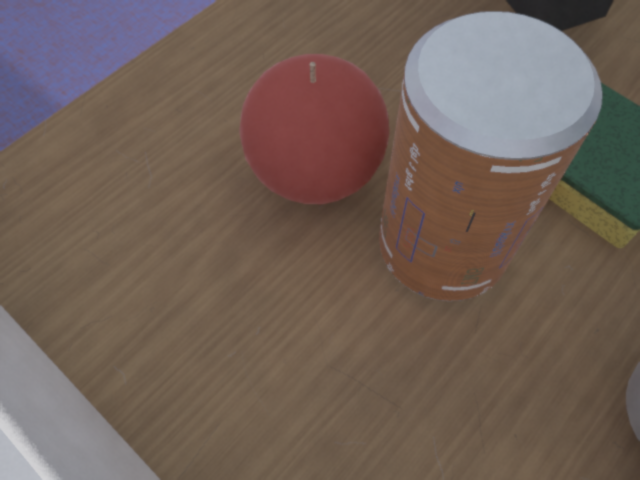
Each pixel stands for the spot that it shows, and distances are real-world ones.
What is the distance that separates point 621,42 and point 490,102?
242 mm

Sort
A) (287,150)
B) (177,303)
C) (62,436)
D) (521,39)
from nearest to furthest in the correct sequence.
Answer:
(62,436), (521,39), (287,150), (177,303)

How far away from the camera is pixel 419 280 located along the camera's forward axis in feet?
0.893

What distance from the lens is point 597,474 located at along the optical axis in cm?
24.8

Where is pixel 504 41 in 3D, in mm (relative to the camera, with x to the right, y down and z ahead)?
(64, -69, 202)

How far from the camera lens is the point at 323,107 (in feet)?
0.854

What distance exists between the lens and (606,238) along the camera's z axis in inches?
11.78

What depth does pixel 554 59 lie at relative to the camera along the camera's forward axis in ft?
0.648

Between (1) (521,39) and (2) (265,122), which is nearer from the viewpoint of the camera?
(1) (521,39)

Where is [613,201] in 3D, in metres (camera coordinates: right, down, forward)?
(0.143, -0.019, 0.285)

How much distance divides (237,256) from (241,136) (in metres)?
0.061

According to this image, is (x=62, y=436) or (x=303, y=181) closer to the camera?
(x=62, y=436)

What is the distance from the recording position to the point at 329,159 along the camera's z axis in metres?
0.264

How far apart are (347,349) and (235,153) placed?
0.131 meters

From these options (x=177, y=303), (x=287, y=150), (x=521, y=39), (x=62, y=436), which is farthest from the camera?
(x=177, y=303)

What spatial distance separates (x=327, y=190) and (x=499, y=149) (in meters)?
0.109

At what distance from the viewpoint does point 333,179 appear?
27.2 cm

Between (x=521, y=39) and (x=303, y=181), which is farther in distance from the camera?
(x=303, y=181)

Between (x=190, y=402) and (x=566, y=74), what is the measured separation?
0.203 m

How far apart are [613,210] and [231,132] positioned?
0.681 ft

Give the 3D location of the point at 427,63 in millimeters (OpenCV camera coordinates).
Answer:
(36, -60, 197)

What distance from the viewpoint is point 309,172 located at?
0.267 m

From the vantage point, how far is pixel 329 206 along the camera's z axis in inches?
12.38
